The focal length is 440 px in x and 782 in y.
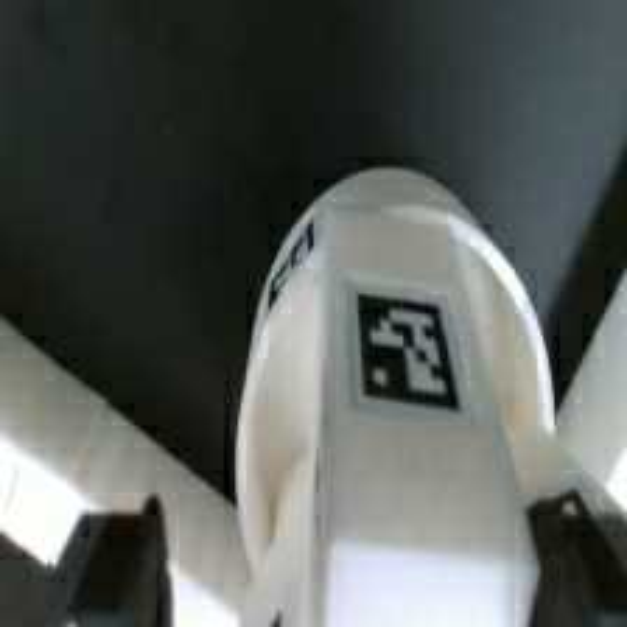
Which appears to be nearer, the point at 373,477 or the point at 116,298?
the point at 373,477

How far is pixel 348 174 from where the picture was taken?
6.02 inches

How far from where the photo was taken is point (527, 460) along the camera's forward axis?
12.6 cm

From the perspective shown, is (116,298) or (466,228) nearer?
(466,228)

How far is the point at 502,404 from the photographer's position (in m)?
0.15

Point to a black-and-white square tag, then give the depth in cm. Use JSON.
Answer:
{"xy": [407, 348], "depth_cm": 9.8}

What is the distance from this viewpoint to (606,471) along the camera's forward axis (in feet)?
0.47

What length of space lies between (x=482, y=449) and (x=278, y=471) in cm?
8.3

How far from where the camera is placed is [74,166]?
0.15 meters

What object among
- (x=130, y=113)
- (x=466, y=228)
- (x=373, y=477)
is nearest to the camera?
(x=373, y=477)

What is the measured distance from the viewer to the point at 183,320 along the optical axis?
0.16 m

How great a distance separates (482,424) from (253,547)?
0.09m

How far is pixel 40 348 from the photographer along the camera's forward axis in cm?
16.5

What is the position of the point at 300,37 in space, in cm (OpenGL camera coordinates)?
(-0.6, 4.9, -14.4)

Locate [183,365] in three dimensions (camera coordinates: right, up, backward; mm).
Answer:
(-51, -12, -167)

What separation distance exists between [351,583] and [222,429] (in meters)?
0.11

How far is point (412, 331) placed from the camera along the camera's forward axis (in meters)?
0.10

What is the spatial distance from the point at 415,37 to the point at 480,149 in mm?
31
